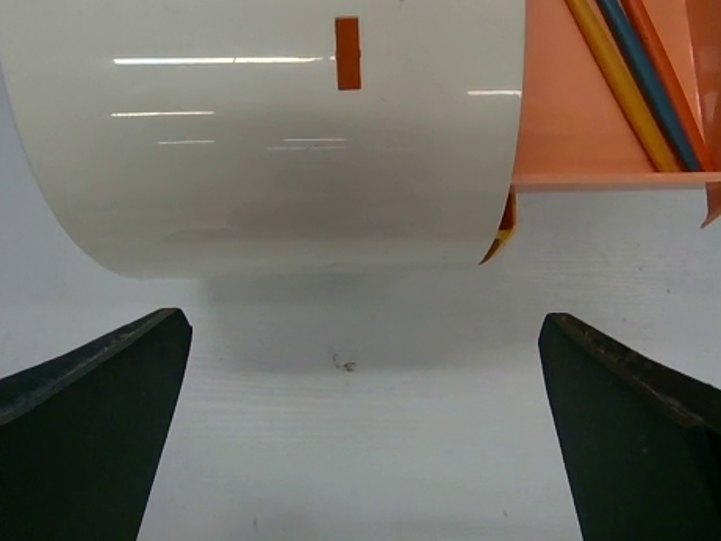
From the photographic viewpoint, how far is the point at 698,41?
25.2 centimetres

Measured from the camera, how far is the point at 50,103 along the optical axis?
0.604ft

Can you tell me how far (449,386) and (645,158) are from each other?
0.702 feet

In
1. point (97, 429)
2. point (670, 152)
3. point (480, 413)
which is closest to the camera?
point (97, 429)

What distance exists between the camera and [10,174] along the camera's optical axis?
42.2 centimetres

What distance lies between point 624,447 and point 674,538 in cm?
1.8

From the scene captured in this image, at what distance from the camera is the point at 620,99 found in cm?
25.2

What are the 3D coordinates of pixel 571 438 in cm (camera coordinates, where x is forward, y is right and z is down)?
(12.8, 4.5, 3.6)

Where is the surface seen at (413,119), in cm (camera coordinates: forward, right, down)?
(19.2, 1.7, -4.8)

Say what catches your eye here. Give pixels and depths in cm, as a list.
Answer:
- cabinet (252,57): 18.3 cm

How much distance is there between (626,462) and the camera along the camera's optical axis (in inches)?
3.90

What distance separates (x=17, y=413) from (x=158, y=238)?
0.145 m

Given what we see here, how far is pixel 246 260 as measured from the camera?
0.790ft

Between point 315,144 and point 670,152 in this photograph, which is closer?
point 315,144

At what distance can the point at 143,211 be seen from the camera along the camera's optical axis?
211 millimetres

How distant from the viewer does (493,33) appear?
18.2cm

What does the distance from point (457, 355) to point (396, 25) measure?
27.4 cm

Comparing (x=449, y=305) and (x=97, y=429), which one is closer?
(x=97, y=429)
